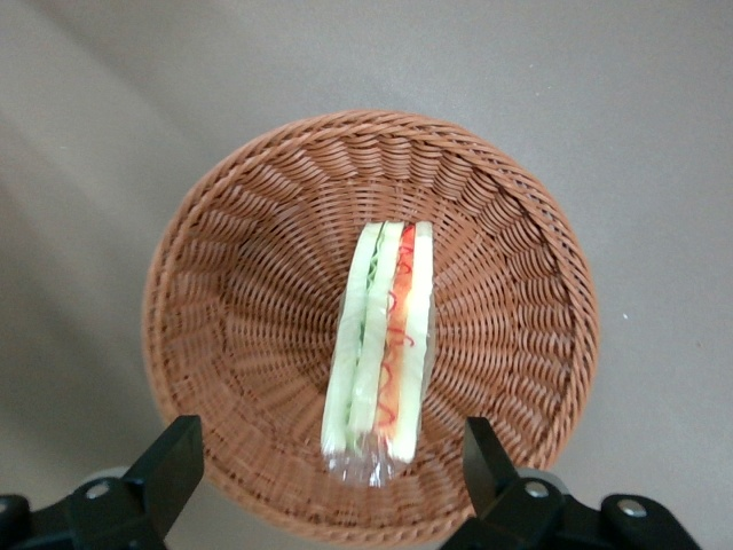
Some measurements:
If the end effector travels 30 centimeters straight along where it's pointed, does it stop short of the basket located at (228, 298)? Answer: No.
Tell me whether the basket located at (228, 298) is left or right of the end effector. Answer: Pretty sure it's left.
In the wrist camera's image, what's the vertical gap between the basket located at (228, 298) and the gripper's pointing direction? Round it. Answer: That's 1 centimeter up, gripper frame.
